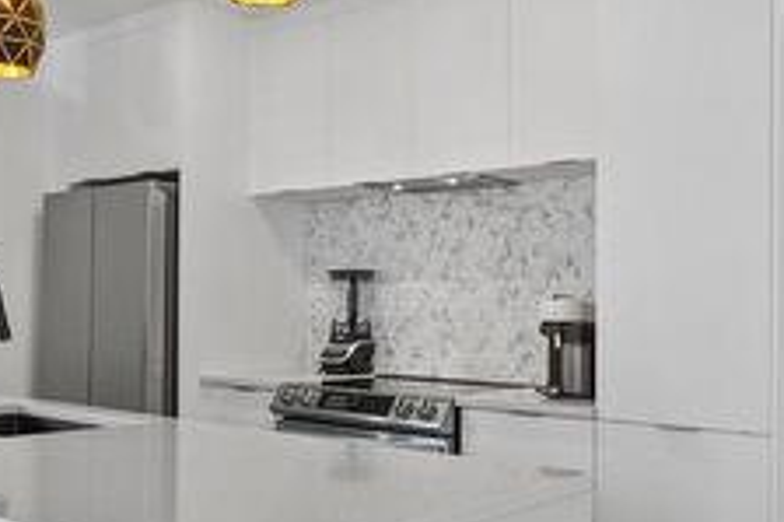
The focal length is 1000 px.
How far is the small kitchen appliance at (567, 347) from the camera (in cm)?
310.7
